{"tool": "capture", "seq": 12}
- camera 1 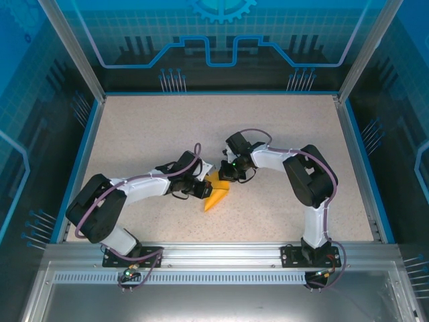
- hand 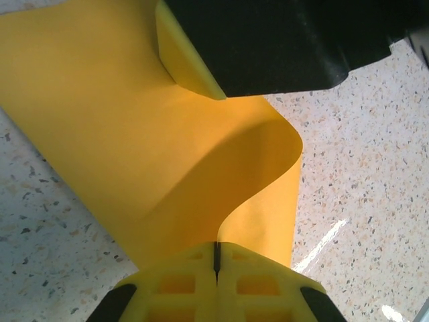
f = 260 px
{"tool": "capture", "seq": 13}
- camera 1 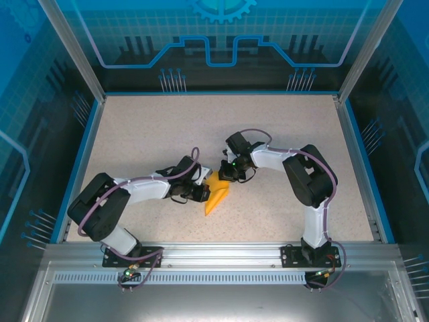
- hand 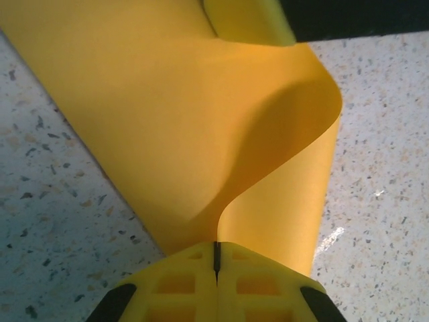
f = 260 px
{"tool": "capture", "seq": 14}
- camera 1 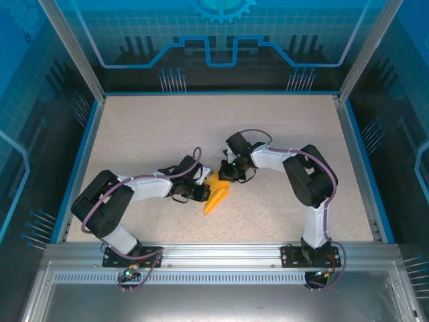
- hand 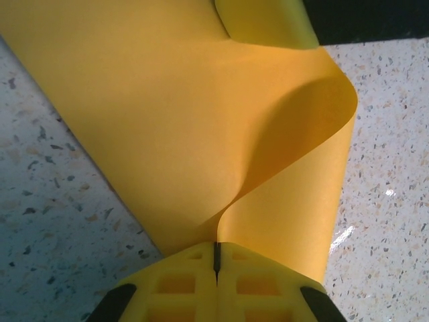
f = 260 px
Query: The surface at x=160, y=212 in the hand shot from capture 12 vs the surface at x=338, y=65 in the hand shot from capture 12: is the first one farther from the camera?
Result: Yes
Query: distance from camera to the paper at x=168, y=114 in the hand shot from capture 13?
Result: It's about 9.0 cm away.
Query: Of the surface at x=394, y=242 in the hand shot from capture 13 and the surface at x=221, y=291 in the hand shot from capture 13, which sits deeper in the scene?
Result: The surface at x=394, y=242 in the hand shot from capture 13 sits farther back.
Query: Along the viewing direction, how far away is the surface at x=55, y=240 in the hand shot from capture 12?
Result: Roughly 9.8 cm.
